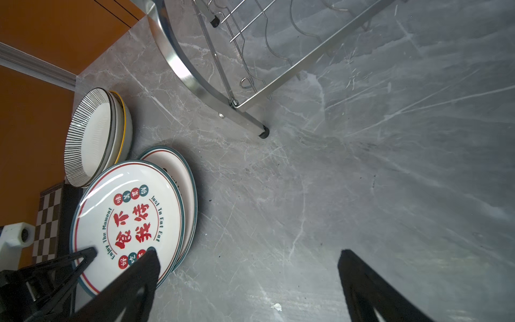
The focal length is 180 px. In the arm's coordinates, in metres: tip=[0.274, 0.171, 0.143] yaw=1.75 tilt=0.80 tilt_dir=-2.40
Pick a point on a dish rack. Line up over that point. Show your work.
Dish rack: pixel (229, 109)
Spot straight below the gripper: (307, 224)
Gap right in the image ≈ -0.053 m
Gap up in the image ≈ 0.109 m
Image right, in the arm's axes = (cos(yaw), sin(yaw)) = (cos(1.75), sin(1.75)) = (-0.178, 0.984)
Image up, in the arm's axes = (-sin(yaw), cos(yaw)) = (-0.984, -0.178)
Move = gap right · image right + gap up · image up = -0.053 · (-0.178, 0.984) + 0.109 · (-0.984, -0.178) = (-0.098, -0.072) m
Target = tip + move = (0.274, 0.171) + (-0.098, -0.072) = (0.176, 0.099) m
Distance to move = √((-0.098)² + (-0.072)²) = 0.122 m
Lined up before moving (within 0.02 m)? 0.122 ≥ 0.02, so no
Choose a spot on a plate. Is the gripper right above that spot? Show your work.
Plate: pixel (129, 212)
Spot straight below the gripper: (307, 224)
Gap right in the image ≈ -0.290 m
Gap up in the image ≈ 0.000 m
Image right, in the arm's axes = (cos(yaw), sin(yaw)) = (cos(1.75), sin(1.75)) = (-0.178, 0.984)
Image up, in the arm's axes = (-sin(yaw), cos(yaw)) = (-0.984, -0.178)
Move = gap right · image right + gap up · image up = -0.290 · (-0.178, 0.984) + 0.000 · (-0.984, -0.178) = (0.052, -0.285) m
Target = tip + move = (0.274, 0.171) + (0.052, -0.285) = (0.326, -0.114) m
Distance to move = √(0.052² + (-0.285)²) = 0.290 m
Lined up (within 0.02 m)? 0.290 ≥ 0.02, so no
